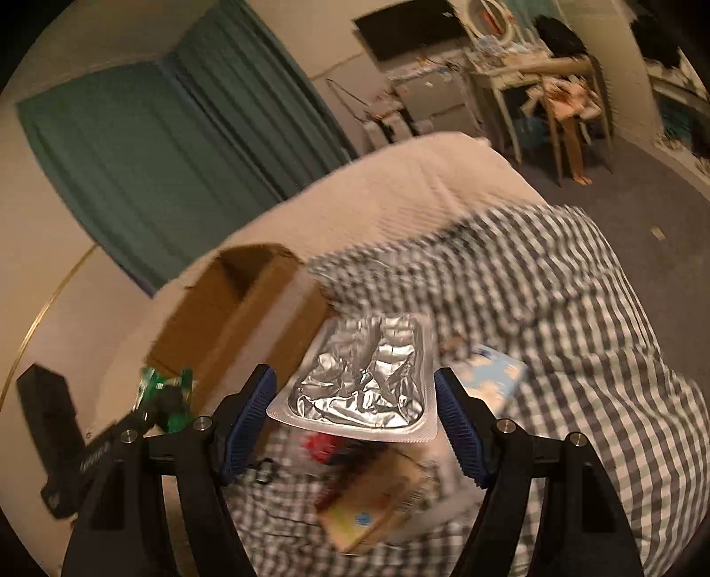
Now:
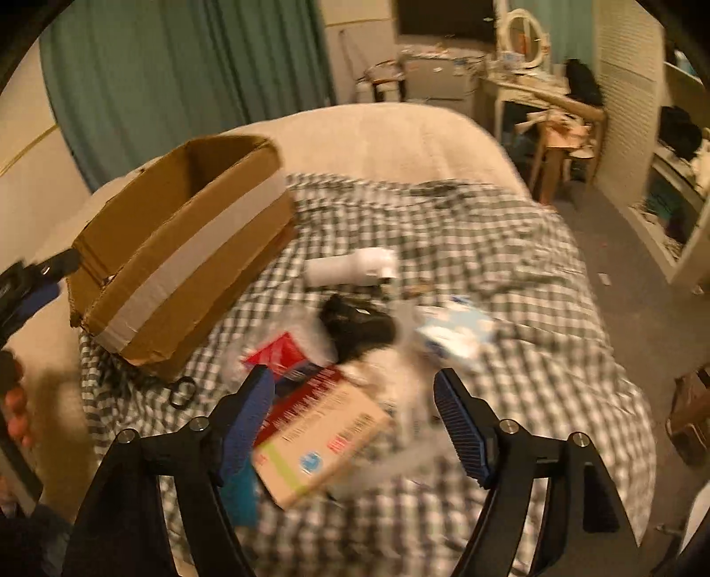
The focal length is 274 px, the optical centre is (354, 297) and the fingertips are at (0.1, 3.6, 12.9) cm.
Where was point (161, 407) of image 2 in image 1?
[250, 484]
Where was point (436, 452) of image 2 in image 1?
[476, 497]
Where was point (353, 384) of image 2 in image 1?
[396, 450]
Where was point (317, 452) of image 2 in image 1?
[368, 510]
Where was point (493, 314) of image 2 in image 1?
[525, 352]
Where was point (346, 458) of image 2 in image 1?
[391, 511]
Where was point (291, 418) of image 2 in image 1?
[347, 485]
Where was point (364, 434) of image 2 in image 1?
[405, 492]
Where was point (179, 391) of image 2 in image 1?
[263, 470]
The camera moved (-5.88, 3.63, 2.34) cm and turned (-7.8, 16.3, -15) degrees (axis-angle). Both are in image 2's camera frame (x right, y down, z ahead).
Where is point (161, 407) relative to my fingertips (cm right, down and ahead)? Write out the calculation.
In image 1: (250, 484)
Lens distortion: large, but it has little effect on this depth
Without the rotation = (250, 484) rotated by (7.8, -16.3, 15) degrees = (112, 417)
Shift in x = 112 - 161 = -49 px
Pixels from centre = 112 - 354 = -242 px
Depth = (focal length * move right - pixels from centre * move ahead) / shift = (274 * (-5.88) - (-242) * 2.34) / (-49) = (-1611.12 - (-566.28)) / (-49) = -1044.84 / (-49) = 21.3 cm
Right of the camera ≈ -19.9 cm
Down from the camera ≈ 11.3 cm
Offset = (right, down, depth) - fingertips = (-19.9, 11.3, 21.3) - (0.1, 3.6, 12.9) = (-20.0, 7.7, 8.4) cm
Would closing now pinch that exact spot? no
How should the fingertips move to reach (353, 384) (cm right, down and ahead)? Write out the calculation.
In image 1: (396, 450)
Lens distortion: large, but it has little effect on this depth
Without the rotation = (396, 450) rotated by (7.8, -16.3, 15) degrees = (284, 402)
Shift in x = 284 - 353 = -69 px
Pixels from centre = 284 - 354 = -70 px
Depth = (focal length * move right - pixels from centre * move ahead) / shift = (274 * (-5.88) - (-70) * 2.34) / (-69) = (-1611.12 - (-163.8)) / (-69) = -1447.32 / (-69) = 21.0 cm
Right of the camera = (x - centre x) * depth / focal length = (353 - 354) * 21.0 / 274 = -0.1 cm
Down from the camera = (y - centre y) * depth / focal length = (384 - 297) * 21.0 / 274 = 6.7 cm
Offset = (right, down, depth) - fingertips = (-0.1, 6.7, 21.0) - (0.1, 3.6, 12.9) = (-0.2, 3.1, 8.1) cm
Would closing now pinch that exact spot? no
